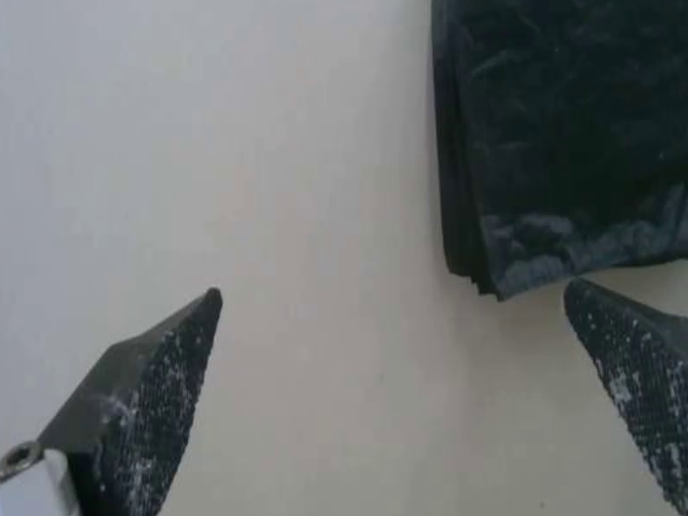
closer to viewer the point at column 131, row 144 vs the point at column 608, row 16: point at column 608, row 16
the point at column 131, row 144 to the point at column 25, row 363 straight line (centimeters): 26
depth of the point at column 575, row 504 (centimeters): 53
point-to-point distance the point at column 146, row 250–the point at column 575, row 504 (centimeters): 58
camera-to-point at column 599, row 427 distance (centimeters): 51
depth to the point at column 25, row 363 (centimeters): 53
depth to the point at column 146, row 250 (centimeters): 50
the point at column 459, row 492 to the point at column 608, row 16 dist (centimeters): 44
